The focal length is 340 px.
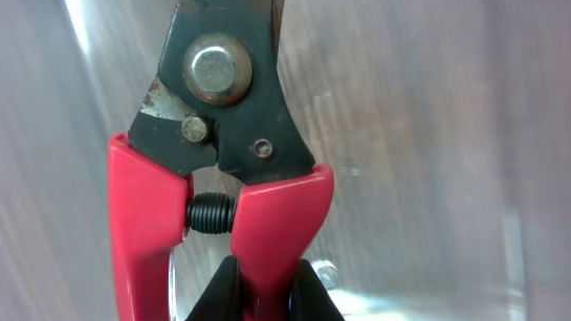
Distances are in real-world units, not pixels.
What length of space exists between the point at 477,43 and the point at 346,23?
53mm

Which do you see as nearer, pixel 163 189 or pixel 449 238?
pixel 163 189

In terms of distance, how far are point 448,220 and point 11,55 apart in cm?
21.1

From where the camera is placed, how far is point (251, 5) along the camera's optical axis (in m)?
0.064

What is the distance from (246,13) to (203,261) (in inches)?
5.11

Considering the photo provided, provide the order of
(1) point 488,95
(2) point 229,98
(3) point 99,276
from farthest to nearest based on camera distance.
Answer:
1. (3) point 99,276
2. (1) point 488,95
3. (2) point 229,98

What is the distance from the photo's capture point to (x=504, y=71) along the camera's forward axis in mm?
141

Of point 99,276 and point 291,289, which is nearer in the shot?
point 291,289

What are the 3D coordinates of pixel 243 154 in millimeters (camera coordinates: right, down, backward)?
(-9, -1, -73)

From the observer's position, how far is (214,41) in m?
0.064

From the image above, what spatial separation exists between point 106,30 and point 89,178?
6.9 cm

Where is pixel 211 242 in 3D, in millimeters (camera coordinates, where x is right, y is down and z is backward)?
(-36, 39, -161)

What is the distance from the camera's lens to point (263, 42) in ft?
0.218

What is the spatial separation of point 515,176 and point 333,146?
0.079m

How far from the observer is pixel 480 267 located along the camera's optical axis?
160 millimetres

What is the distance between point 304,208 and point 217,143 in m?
0.024

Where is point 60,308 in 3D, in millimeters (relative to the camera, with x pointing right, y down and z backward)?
(-119, 79, -175)

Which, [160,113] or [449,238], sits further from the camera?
[449,238]

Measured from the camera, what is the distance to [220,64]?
2.52 inches

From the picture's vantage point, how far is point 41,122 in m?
0.152

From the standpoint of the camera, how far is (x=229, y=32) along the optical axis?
6.5cm

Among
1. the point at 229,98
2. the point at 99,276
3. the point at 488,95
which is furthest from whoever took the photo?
the point at 99,276

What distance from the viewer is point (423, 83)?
5.60 inches
